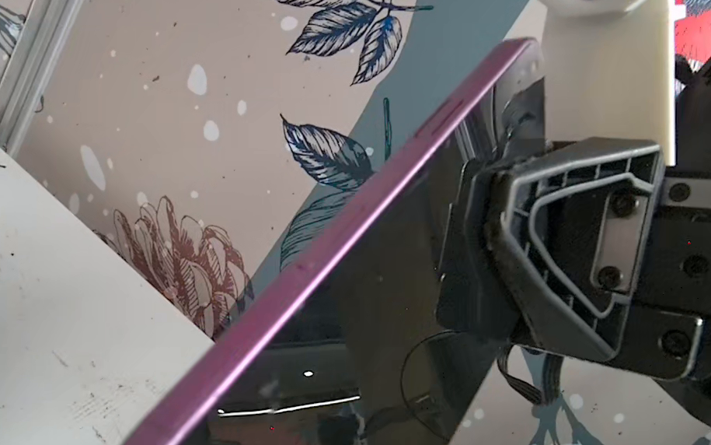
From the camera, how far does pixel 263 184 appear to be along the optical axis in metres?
0.69

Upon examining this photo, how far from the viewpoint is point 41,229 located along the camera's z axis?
596 millimetres

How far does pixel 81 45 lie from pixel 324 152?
37.2cm

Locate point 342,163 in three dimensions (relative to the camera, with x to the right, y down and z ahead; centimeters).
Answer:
(-2.2, -6.4, 66.9)

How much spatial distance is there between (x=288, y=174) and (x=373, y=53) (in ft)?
0.54

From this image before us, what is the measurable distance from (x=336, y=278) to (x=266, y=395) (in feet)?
0.07

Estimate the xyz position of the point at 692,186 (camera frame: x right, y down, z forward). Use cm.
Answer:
(10.6, -0.9, 19.0)

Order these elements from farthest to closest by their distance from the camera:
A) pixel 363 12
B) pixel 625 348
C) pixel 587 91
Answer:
pixel 363 12 → pixel 587 91 → pixel 625 348

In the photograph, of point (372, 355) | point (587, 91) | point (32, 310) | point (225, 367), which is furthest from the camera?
point (32, 310)

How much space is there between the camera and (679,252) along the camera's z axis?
18.5 centimetres

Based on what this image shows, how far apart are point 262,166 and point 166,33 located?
0.663 feet

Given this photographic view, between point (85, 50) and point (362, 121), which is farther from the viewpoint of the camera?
point (85, 50)

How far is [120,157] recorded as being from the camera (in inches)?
28.44

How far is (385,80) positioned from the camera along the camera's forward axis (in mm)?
649

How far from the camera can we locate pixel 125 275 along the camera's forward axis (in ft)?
2.12

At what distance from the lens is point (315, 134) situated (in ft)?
2.20

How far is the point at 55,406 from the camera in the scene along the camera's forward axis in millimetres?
406

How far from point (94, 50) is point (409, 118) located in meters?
0.44

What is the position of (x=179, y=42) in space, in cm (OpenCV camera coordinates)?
(-23.2, -21.4, 68.7)

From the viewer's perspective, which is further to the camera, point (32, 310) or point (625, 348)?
point (32, 310)

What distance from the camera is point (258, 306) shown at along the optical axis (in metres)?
0.08

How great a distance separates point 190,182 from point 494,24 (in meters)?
0.41
